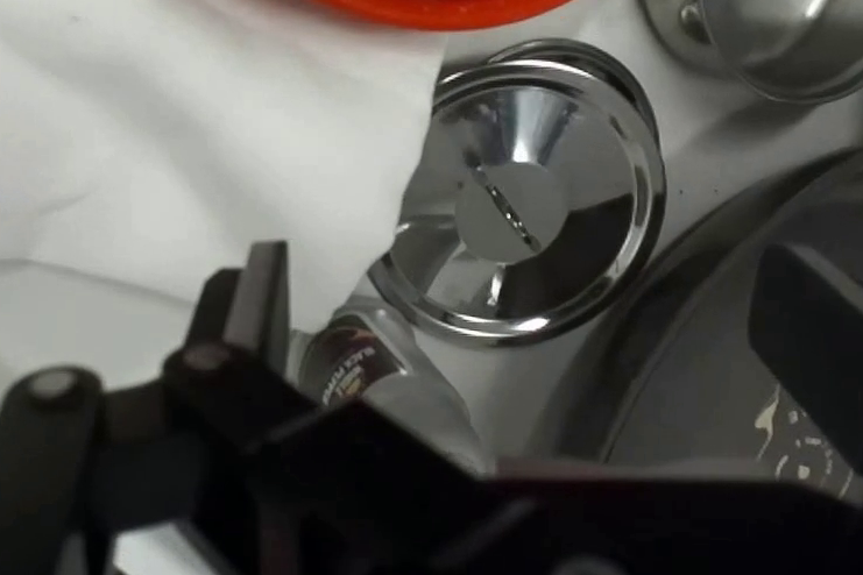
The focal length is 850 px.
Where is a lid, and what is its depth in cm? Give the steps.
Location: (533, 201)
Endpoints: (481, 343), (581, 68)
Size in pixels = sqrt((581 - 481)**2 + (343 - 68)**2) = 293 px
Real size ~ 9.8 cm
Depth = focal length * real size / size in pixels = 850 * 9.8 / 293 = 28.4 cm
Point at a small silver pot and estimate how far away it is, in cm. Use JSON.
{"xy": [792, 4], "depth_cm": 30.6}
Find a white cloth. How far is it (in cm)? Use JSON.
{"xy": [78, 103], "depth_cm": 20.1}
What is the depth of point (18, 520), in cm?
8.7
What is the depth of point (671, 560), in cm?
8.5
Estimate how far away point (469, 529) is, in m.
0.08
